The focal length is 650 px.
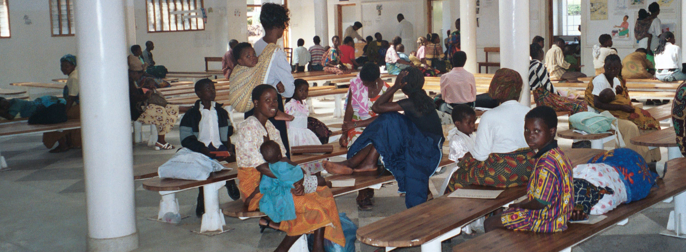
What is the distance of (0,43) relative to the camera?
1477 centimetres

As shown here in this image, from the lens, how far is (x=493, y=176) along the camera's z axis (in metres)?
3.84

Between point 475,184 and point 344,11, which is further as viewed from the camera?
point 344,11

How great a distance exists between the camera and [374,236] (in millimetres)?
3053

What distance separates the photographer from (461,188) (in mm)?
3889

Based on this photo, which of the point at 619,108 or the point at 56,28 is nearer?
the point at 619,108

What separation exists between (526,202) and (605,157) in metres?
0.84

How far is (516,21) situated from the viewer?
26.0ft

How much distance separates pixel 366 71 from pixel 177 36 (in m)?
14.1

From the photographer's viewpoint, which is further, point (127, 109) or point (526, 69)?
point (526, 69)

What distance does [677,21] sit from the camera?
41.8 ft

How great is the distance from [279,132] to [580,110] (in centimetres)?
388

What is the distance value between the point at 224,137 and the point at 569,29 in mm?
13933

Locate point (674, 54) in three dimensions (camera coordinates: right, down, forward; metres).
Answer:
(5.13, -1.10, 10.00)

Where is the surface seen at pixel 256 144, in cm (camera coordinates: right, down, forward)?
(-52, 11, 390)

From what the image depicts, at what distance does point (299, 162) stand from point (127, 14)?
10174 millimetres

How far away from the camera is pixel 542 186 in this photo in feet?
9.80

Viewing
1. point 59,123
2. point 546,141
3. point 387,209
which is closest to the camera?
point 546,141

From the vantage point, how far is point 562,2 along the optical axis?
55.1ft

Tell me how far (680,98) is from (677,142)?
0.34 metres

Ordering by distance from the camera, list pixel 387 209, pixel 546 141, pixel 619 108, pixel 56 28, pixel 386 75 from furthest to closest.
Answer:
1. pixel 56 28
2. pixel 386 75
3. pixel 619 108
4. pixel 387 209
5. pixel 546 141

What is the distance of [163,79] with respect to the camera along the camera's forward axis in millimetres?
12469

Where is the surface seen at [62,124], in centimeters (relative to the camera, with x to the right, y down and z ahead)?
(-326, -2, 750)
